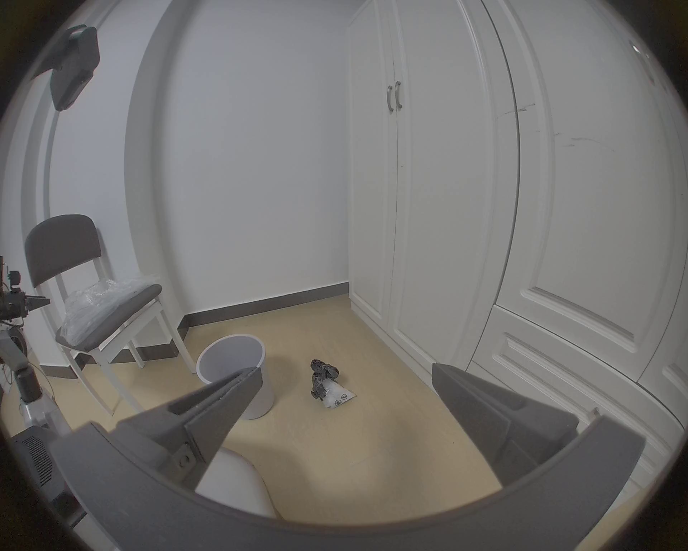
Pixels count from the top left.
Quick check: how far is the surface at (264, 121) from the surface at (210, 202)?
Approx. 21.0in
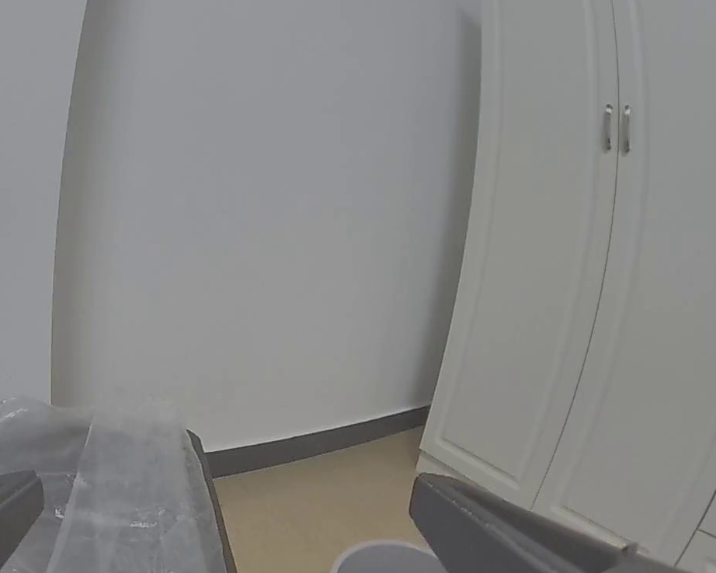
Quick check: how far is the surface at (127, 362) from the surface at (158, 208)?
Approx. 13.9in
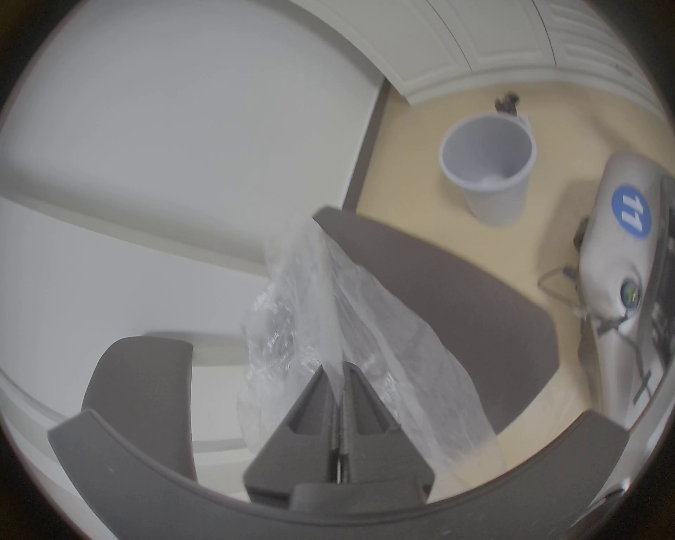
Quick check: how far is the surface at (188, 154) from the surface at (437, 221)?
Approx. 35.3in
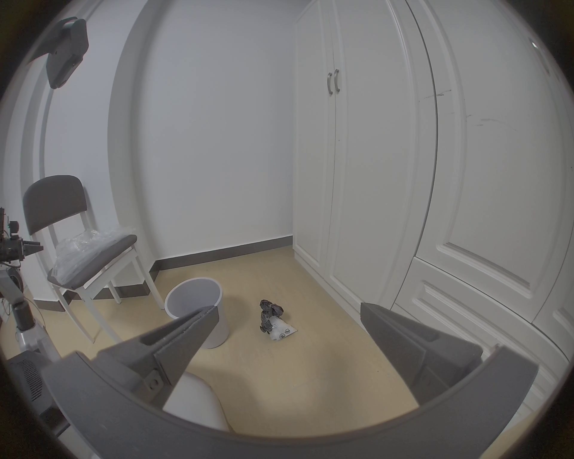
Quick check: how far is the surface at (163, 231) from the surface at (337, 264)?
Approx. 45.1in
